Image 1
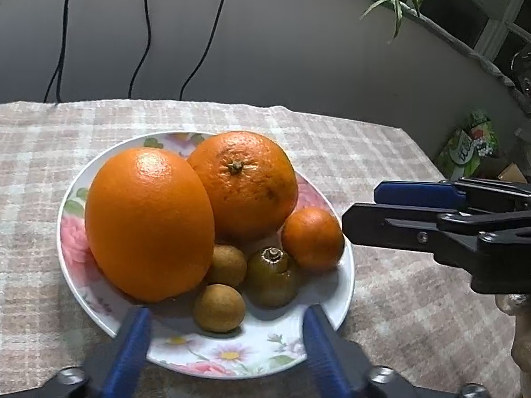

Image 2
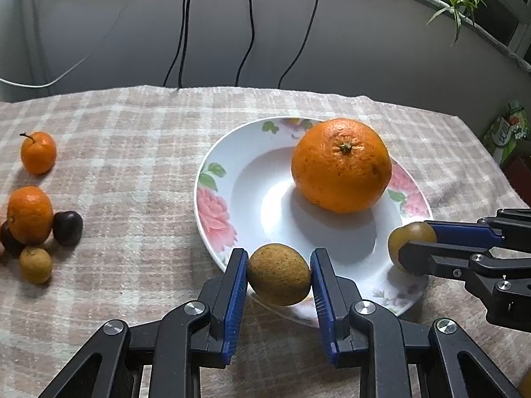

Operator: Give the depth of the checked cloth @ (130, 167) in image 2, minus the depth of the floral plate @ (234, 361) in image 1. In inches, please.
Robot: 2.4
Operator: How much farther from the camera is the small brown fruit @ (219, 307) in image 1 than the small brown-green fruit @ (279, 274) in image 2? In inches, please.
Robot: 2.1
